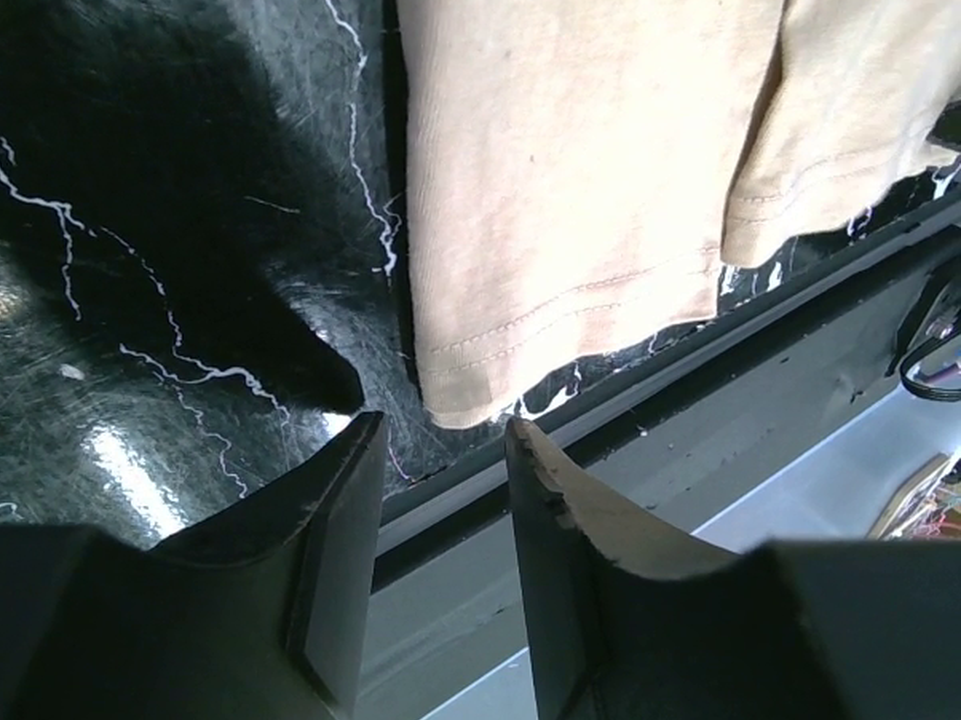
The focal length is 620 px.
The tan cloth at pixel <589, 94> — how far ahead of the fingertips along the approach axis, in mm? ~41 mm
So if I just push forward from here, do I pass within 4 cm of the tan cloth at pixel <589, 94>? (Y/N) N
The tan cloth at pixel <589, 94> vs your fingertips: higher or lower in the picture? higher
